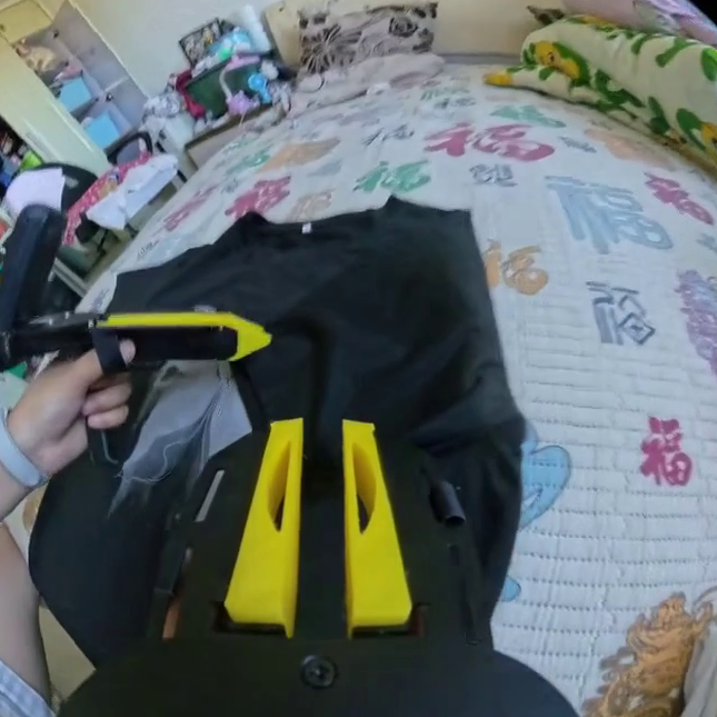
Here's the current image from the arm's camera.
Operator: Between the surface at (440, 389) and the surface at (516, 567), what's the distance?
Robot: 109 mm
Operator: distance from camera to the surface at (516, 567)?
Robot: 123 mm
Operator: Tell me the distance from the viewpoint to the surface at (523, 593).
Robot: 114 mm
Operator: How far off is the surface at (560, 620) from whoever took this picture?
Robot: 100 mm
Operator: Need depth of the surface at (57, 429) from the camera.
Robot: 145 mm
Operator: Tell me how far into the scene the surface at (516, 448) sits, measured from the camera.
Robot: 158 mm
